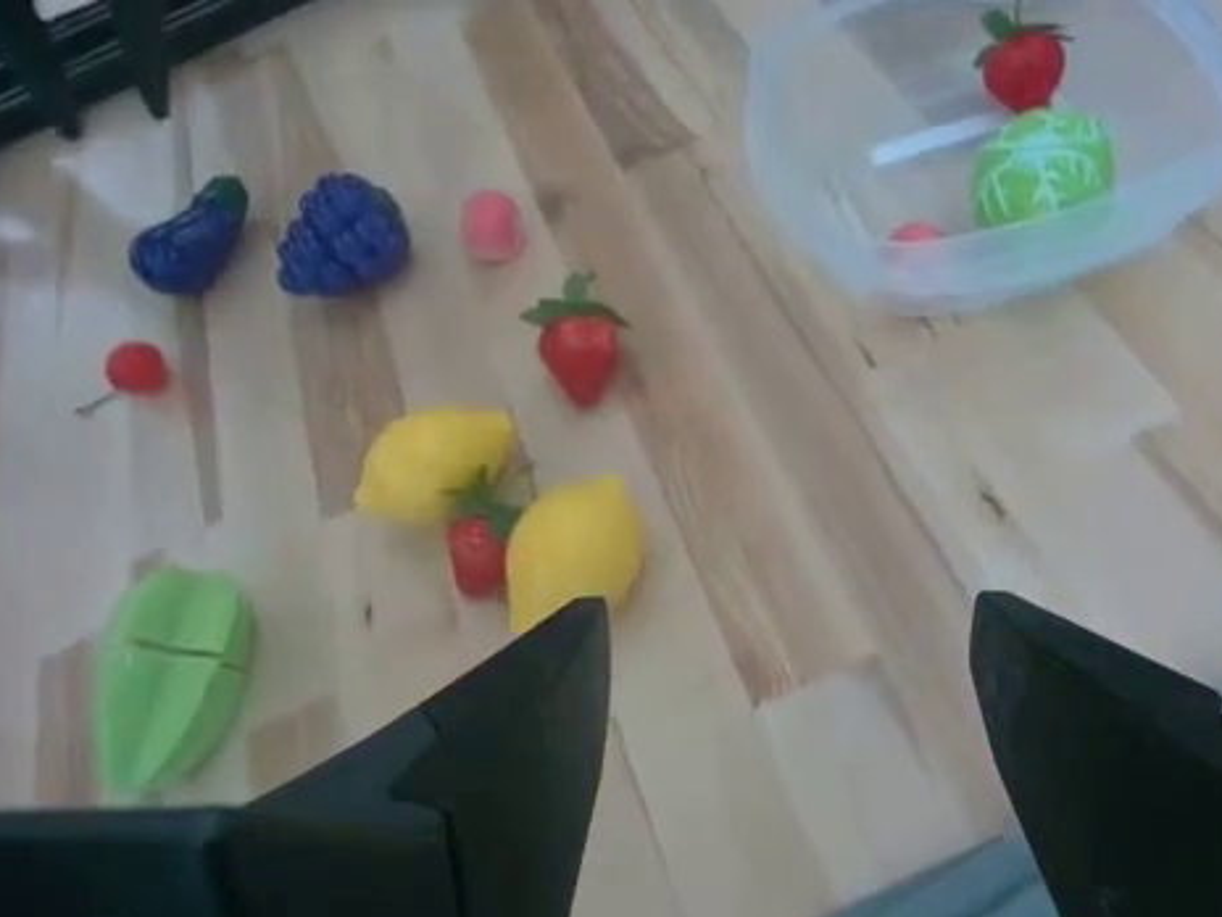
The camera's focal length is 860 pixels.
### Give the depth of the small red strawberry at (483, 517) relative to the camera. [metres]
0.301

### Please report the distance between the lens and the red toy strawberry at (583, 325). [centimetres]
33.4

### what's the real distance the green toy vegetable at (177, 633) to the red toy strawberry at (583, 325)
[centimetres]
18.3

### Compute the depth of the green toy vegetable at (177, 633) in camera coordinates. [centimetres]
30.1

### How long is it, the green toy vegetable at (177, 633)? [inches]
2.9

